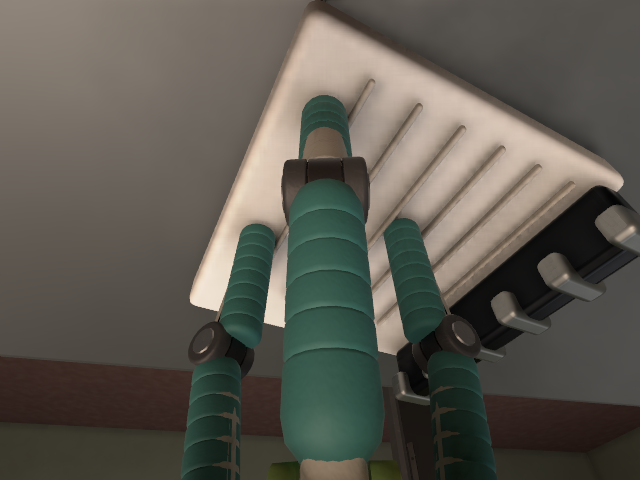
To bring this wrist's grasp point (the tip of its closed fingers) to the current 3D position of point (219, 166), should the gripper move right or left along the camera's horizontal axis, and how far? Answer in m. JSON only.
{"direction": "left", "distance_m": 0.042}

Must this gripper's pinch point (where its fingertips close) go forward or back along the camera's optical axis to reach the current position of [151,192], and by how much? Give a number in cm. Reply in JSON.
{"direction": "forward", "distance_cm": 2.7}

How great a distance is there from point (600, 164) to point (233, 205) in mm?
134

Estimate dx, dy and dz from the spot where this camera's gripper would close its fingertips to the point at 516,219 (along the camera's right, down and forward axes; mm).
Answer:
(74, -1, 18)

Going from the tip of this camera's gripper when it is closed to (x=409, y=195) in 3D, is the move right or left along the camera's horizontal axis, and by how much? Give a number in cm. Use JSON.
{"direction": "right", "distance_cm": 2.9}

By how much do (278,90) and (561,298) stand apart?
0.124m

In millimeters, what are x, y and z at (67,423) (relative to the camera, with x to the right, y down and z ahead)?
(-1399, 1017, 2137)

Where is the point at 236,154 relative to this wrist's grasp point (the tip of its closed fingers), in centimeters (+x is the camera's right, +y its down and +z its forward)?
(-3.5, -2.6, 1.5)

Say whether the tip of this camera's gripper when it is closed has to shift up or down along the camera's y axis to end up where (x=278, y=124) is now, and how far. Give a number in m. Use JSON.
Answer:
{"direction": "up", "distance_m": 0.029}

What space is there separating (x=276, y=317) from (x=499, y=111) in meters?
0.132

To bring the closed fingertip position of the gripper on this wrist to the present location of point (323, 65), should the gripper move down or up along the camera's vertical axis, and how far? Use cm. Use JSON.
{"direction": "up", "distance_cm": 4.2}

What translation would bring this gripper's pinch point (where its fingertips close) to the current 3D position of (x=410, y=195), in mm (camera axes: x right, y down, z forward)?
(29, -9, 4)

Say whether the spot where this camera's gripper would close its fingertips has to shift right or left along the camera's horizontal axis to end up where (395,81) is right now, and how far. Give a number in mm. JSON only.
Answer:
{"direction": "right", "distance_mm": 19}

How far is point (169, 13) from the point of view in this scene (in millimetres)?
114

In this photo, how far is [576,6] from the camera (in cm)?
11.6

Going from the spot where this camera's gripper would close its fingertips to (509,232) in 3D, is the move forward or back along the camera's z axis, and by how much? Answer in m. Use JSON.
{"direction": "forward", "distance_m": 0.023}

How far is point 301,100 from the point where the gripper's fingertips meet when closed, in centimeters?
4.0

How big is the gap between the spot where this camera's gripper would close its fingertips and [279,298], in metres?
0.064

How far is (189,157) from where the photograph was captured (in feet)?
0.487

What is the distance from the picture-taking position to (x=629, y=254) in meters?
0.127
